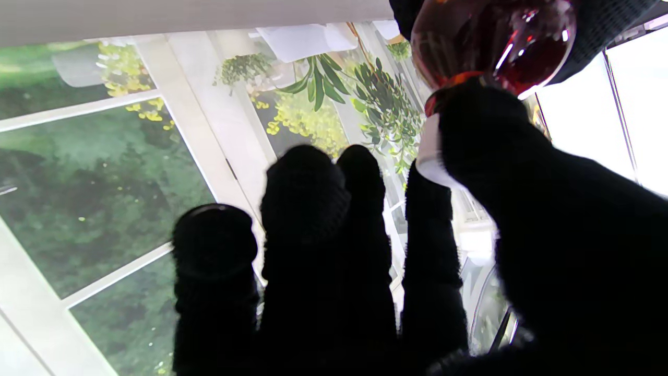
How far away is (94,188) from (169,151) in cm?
10.2

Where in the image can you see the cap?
(430, 156)

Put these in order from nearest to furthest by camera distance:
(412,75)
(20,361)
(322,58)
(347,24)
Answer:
(20,361), (322,58), (347,24), (412,75)

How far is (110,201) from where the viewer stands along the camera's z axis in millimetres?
368

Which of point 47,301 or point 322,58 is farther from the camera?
point 322,58

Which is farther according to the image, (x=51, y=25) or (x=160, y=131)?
(x=160, y=131)

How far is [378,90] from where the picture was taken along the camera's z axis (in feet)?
2.637

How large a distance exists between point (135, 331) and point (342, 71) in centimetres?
63.5

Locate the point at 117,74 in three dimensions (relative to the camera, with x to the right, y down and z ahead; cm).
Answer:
(-30.8, -15.2, 38.8)

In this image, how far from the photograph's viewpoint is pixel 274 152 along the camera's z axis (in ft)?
1.760

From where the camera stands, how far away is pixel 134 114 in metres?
0.395

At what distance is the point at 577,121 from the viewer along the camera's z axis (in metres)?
2.053

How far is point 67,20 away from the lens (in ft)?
1.040

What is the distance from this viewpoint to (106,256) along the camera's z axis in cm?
35.9

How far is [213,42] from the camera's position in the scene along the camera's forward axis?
1.569ft

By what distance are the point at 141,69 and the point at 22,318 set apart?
335mm

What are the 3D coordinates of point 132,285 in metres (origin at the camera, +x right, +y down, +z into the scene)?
(-0.277, 0.132, 0.374)

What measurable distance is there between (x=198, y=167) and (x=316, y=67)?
0.346 m
